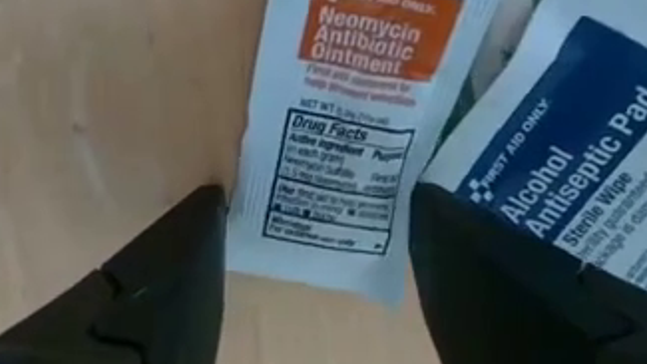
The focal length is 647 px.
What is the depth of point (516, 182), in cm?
10.6
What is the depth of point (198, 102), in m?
0.103
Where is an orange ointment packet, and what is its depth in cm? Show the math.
Pixel: (355, 108)
Endpoints: (252, 86), (443, 128)
Span in pixels = √((443 − 252)² + (128 − 86)²) = 196 px
Real span ≈ 3.1 cm
Distance from the camera = focal length × real span ÷ span in pixels = 647 × 3.1 ÷ 196 = 10.2 cm
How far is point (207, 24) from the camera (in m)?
0.098
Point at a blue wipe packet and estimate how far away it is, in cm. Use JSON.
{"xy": [614, 160], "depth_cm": 10.5}
